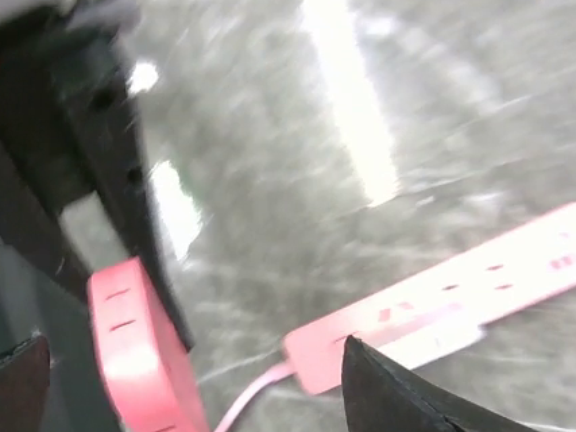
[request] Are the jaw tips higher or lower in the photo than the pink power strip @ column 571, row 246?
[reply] lower
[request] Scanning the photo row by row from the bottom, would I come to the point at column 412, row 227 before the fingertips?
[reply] no
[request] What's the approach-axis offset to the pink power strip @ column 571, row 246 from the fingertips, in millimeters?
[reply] 136 millimetres
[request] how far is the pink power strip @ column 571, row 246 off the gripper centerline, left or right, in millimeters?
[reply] right by 217 millimetres
